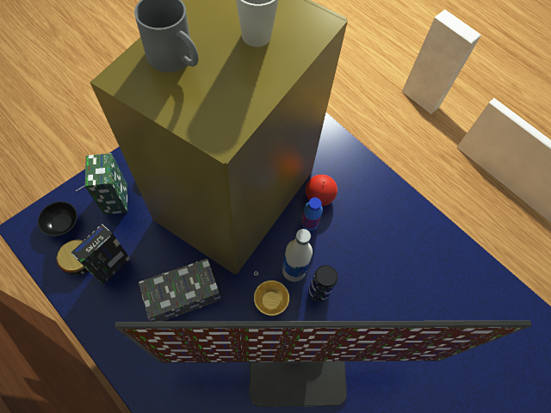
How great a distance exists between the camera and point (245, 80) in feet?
2.487

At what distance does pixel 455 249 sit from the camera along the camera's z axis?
122.8 centimetres

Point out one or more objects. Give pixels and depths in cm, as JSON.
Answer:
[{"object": "box", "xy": [101, 254], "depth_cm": 104.0}]

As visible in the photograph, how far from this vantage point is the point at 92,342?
3.550ft

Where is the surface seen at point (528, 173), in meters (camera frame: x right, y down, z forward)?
(1.101, -0.144, 2.033)

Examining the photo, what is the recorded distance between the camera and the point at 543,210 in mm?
2096

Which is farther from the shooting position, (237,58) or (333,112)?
(333,112)

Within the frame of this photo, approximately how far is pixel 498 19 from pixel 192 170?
2.568 m

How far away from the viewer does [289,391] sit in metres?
1.046

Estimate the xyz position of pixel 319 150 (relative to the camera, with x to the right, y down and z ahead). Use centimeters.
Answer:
(12.8, -16.2, 134.2)

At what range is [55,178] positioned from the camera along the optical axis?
2090mm

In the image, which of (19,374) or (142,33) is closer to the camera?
(142,33)

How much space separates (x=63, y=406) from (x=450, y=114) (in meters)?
2.088

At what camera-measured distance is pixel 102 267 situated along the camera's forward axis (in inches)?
42.66

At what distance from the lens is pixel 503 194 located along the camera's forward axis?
2.167 meters

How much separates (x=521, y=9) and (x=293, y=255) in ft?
8.268

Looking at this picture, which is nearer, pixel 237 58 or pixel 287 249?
pixel 237 58

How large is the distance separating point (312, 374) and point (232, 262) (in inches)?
12.37
